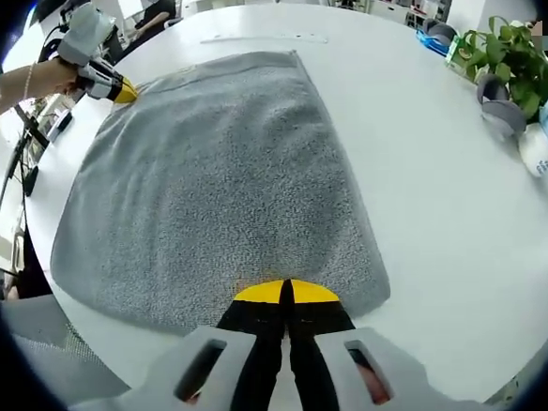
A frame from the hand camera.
the surface at (x=379, y=236)–the surface at (x=320, y=122) distance: 11.4 cm
the surface at (x=283, y=55) depth estimate: 23.4 cm
the surface at (x=170, y=131) z distance from camera: 17.5 cm
the surface at (x=283, y=55) to the surface at (x=170, y=131) dist: 20.0 cm
farther target (the surface at (x=424, y=281), the surface at (x=320, y=122)): the surface at (x=320, y=122)
camera distance the surface at (x=323, y=112) minus the surface at (x=379, y=236): 4.9 cm
